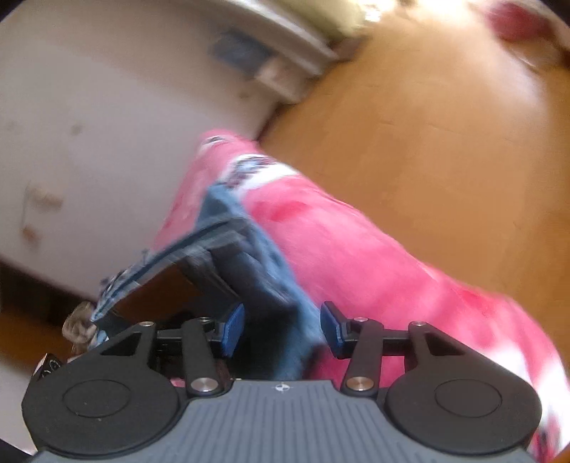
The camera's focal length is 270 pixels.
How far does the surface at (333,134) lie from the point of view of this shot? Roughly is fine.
118 cm

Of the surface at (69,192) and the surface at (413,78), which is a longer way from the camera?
the surface at (69,192)

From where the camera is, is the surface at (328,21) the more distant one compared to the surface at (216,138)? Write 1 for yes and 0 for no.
1

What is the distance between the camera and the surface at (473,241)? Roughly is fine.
54 cm

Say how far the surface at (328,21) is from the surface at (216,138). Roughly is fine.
125 cm

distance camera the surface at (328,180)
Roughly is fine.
110 cm

